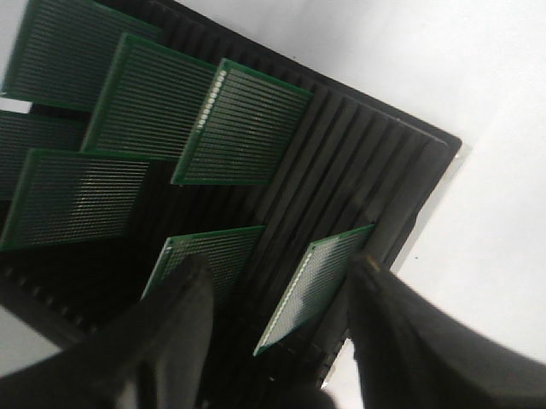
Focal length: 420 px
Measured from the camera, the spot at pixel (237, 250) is 247 mm away.
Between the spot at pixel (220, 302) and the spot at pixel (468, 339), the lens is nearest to the spot at pixel (468, 339).
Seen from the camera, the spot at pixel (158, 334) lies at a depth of 79 mm.
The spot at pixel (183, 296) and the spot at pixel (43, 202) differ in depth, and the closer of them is the spot at pixel (183, 296).
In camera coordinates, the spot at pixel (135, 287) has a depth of 243 mm.
